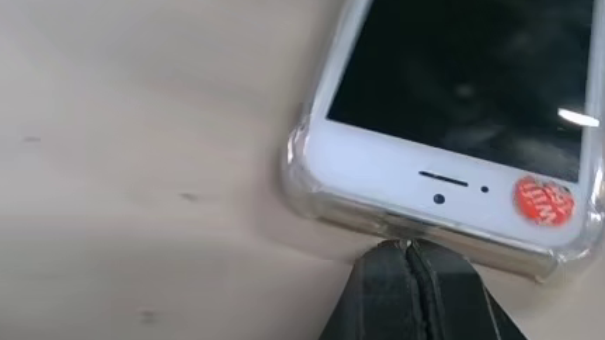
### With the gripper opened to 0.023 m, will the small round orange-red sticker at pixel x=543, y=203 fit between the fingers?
yes

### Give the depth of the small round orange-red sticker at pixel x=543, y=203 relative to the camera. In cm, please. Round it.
10

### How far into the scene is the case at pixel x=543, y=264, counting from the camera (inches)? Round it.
4

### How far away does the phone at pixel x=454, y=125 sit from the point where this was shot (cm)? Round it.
11

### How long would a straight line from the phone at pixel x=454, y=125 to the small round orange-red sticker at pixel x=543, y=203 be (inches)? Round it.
1

